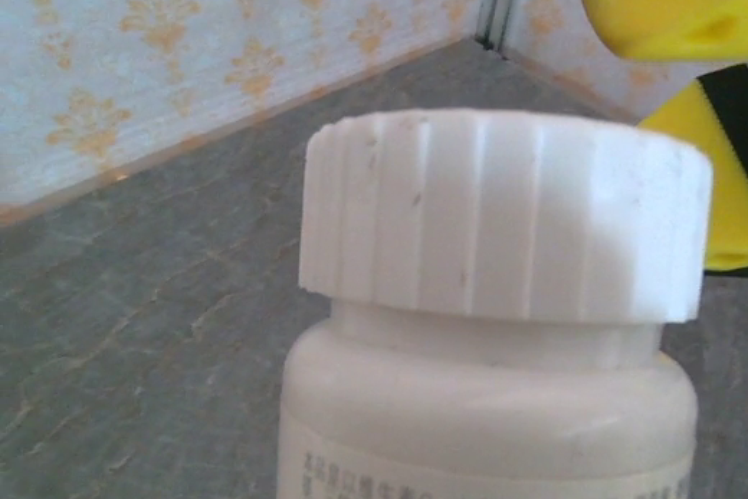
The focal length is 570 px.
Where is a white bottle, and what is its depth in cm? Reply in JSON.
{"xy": [491, 417], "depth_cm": 4.8}
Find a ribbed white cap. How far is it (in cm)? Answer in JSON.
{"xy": [522, 216], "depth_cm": 4.7}
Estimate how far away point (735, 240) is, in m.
0.154
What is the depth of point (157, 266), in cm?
38.0
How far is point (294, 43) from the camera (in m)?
0.506
